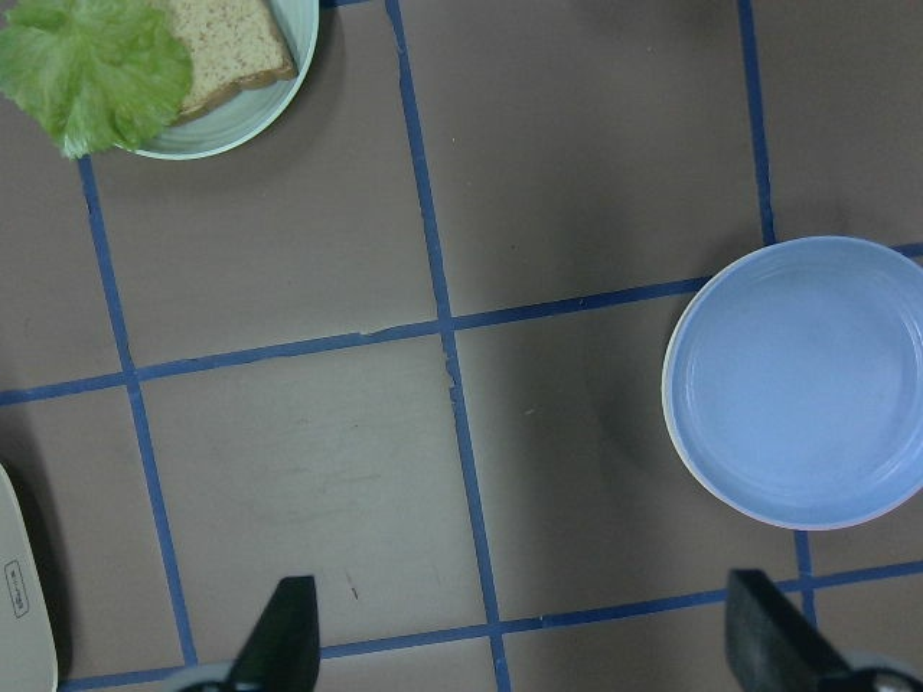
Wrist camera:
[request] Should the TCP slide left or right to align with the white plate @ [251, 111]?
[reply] With the gripper as reference, the white plate @ [251, 111] sits to the left.
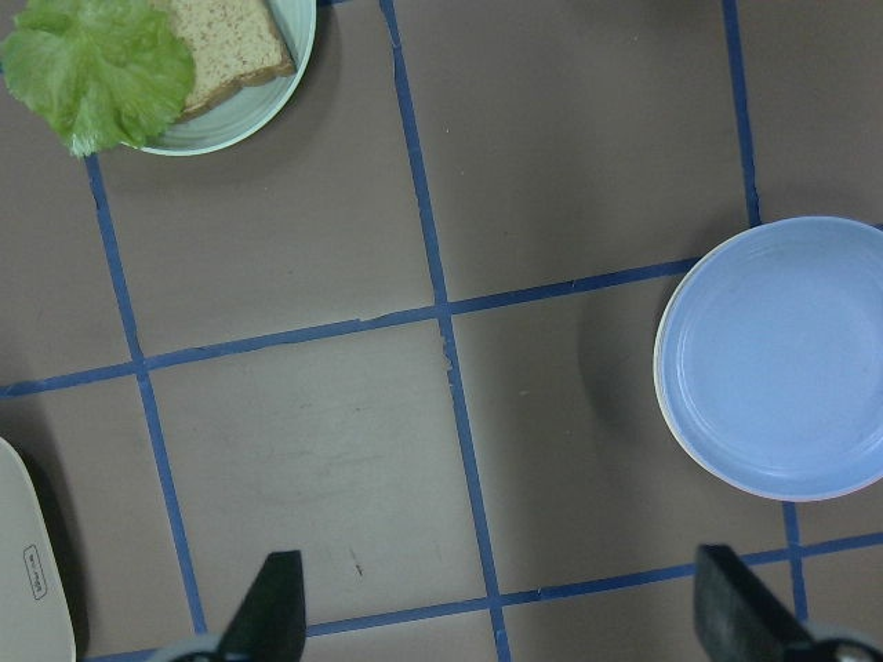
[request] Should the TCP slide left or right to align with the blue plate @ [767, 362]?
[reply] With the gripper as reference, the blue plate @ [767, 362] sits to the right.
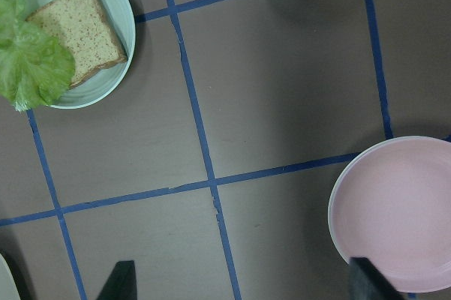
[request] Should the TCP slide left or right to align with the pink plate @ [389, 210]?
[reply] With the gripper as reference, the pink plate @ [389, 210] sits to the right.
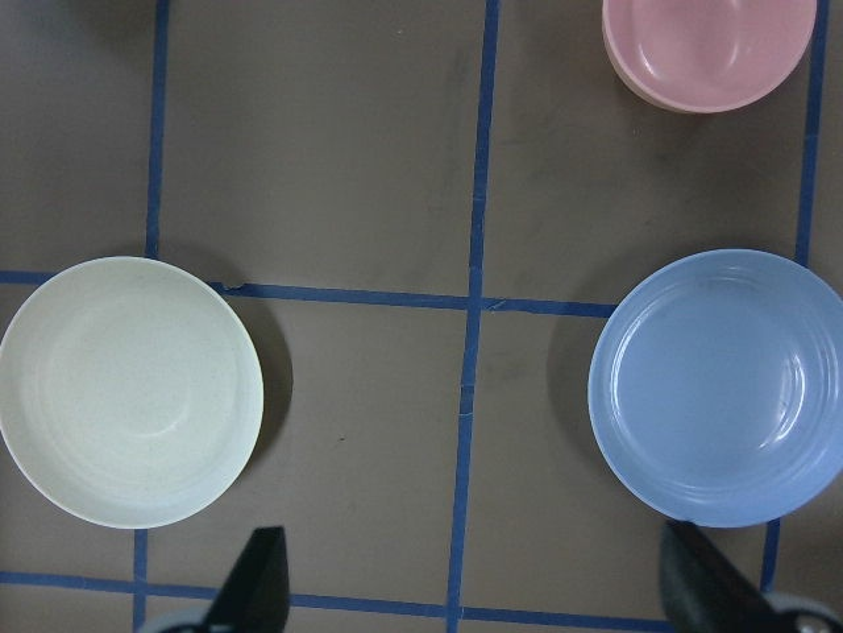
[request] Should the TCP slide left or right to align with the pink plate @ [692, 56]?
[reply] With the gripper as reference, the pink plate @ [692, 56] sits to the right.
